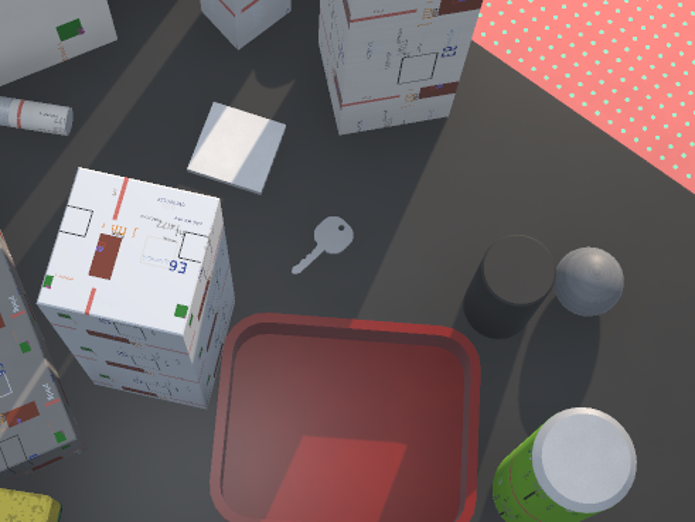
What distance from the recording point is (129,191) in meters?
0.591

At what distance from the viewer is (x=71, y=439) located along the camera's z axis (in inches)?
27.35

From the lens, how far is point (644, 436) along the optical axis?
0.751 m

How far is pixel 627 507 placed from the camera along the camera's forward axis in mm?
737

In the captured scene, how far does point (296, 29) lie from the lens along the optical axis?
0.825 m

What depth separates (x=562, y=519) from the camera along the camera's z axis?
2.101 feet

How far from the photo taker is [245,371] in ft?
2.456

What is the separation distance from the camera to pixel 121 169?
788mm
